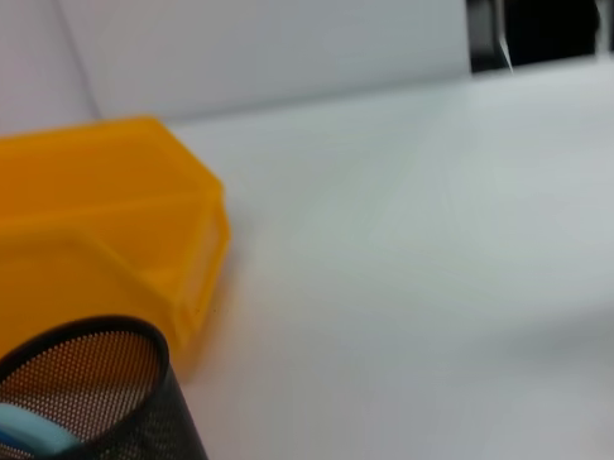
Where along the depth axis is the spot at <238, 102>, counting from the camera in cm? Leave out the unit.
83.1
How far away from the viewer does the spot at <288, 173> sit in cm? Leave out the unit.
67.8
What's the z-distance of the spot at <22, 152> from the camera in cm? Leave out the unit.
52.1
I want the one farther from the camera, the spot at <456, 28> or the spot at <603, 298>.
spot at <456, 28>
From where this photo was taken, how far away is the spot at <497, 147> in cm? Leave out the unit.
64.3
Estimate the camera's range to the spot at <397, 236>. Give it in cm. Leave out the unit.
54.8
